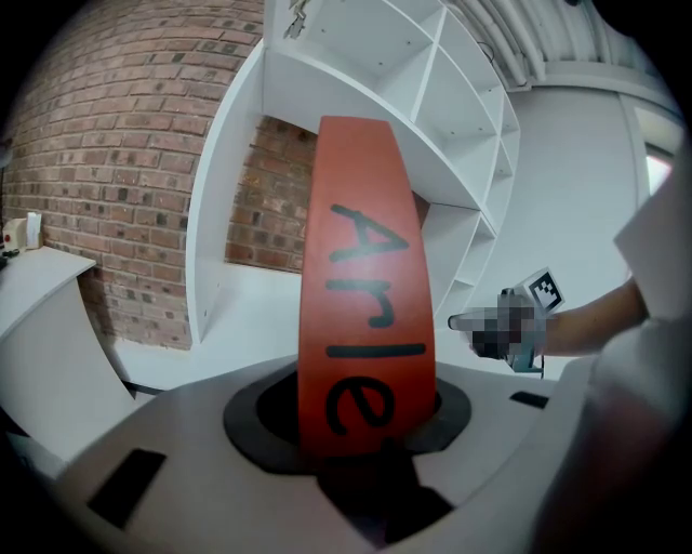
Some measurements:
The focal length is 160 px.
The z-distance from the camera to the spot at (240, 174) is 392mm.
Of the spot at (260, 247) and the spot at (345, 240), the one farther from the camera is the spot at (260, 247).
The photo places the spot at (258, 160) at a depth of 395mm.
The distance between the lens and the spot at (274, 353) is 308mm.
